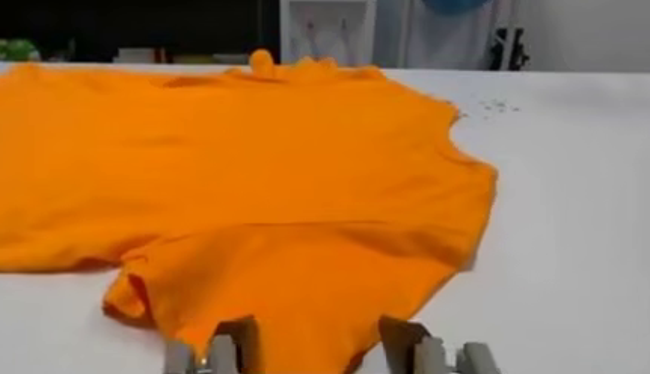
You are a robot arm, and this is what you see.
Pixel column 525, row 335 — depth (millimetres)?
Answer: around 227 millimetres
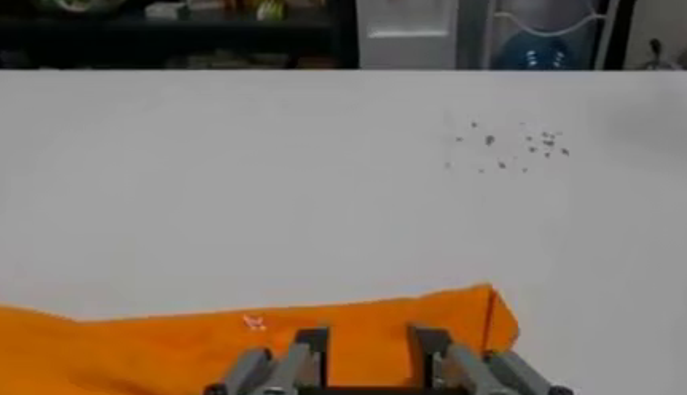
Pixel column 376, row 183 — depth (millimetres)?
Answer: around 472 millimetres
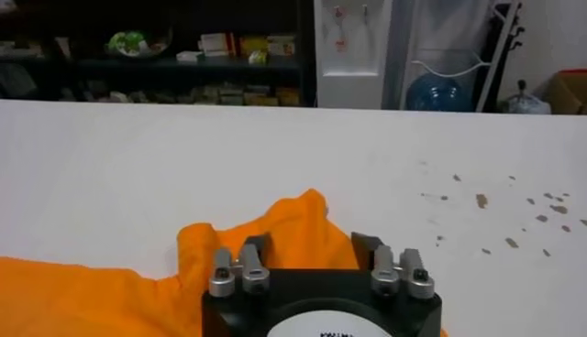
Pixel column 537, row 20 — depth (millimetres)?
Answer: around 1335 millimetres
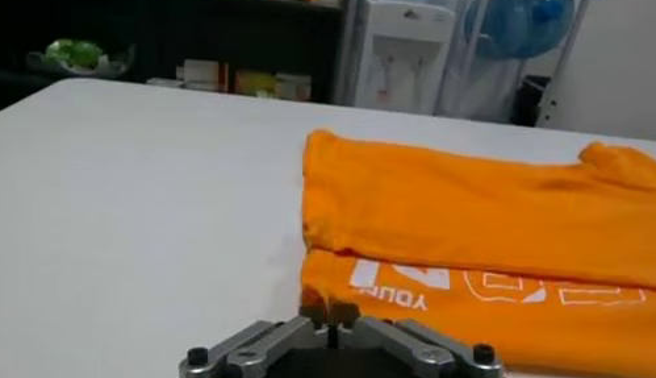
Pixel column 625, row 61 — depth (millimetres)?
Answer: around 1918 millimetres
